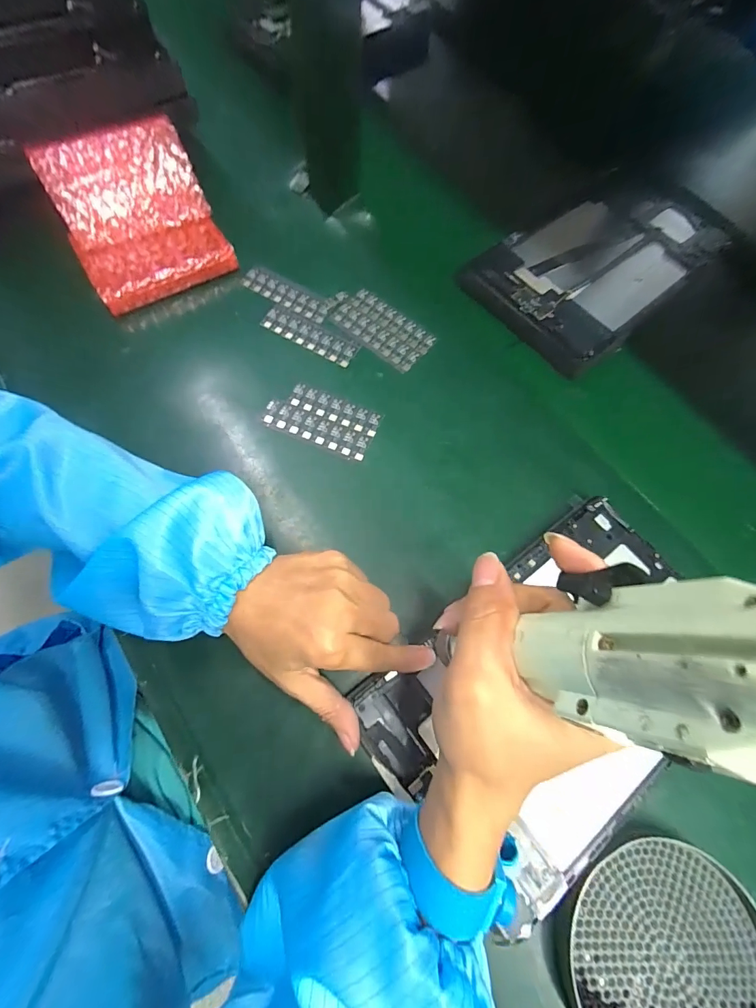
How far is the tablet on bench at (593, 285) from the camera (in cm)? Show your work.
Opposite edges: (526, 344), (684, 200)
True size ≈ 21.8 cm
Size in pixels = sqrt((684 - 526)^2 + (344 - 200)^2) = 214 px
Focal length ≈ 410 px
Depth = focal length * true size / size in pixels = 410 * 21.8 / 214 = 41.8 cm
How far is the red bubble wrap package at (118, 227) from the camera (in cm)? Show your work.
Opposite edges: (95, 131), (174, 296)
True size ≈ 16.7 cm
Size in pixels = sqrt((174 - 95)^2 + (296 - 131)^2) = 183 px
Depth = focal length * true size / size in pixels = 410 * 16.7 / 183 = 37.4 cm
